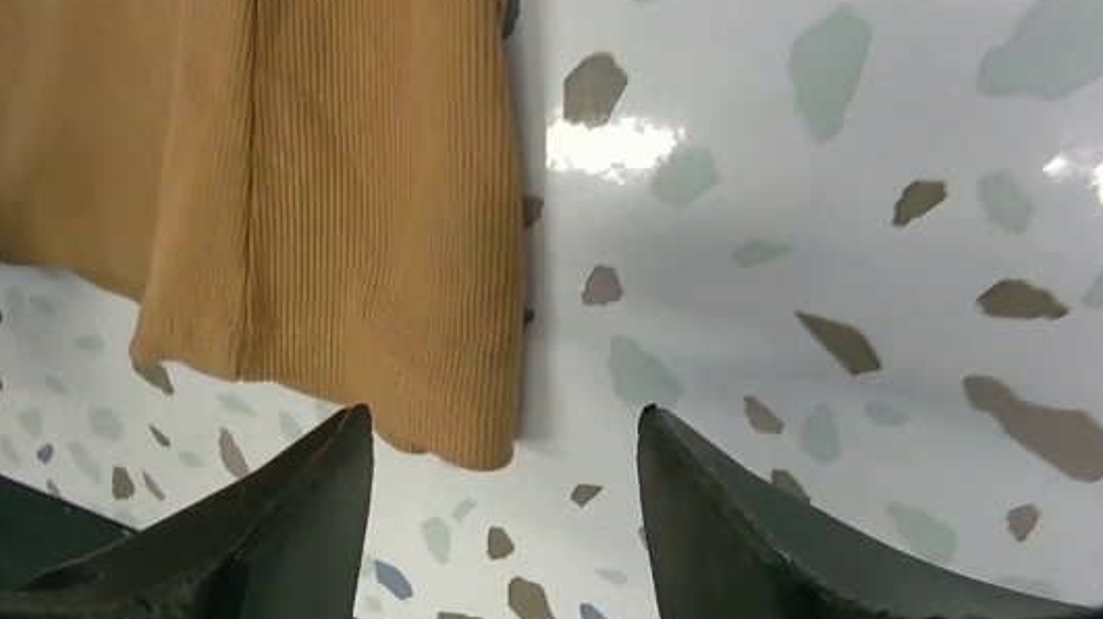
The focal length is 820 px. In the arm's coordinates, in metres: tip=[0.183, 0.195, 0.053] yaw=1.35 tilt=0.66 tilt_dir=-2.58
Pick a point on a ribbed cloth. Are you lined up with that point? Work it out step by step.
Ribbed cloth: at (233, 21)
Going straight down, the gripper lands at: (602, 336)
Gap right in the image ≈ -0.078 m
Gap up in the image ≈ 0.065 m
Image right, in the arm's axes = (cos(yaw), sin(yaw)) = (cos(1.35), sin(1.35)) = (0.219, 0.976)
Image up, in the arm's axes = (-sin(yaw), cos(yaw)) = (-0.976, 0.219)
Move = gap right × image right + gap up × image up = -0.078 × (0.219, 0.976) + 0.065 × (-0.976, 0.219) = (-0.081, -0.062) m
New position = tip + move = (0.183, 0.195) + (-0.081, -0.062) = (0.102, 0.133) m
Length of the move = √((-0.081)² + (-0.062)²) = 0.102 m
Lined up (within 0.02 m)? 0.102 ≥ 0.02, so no
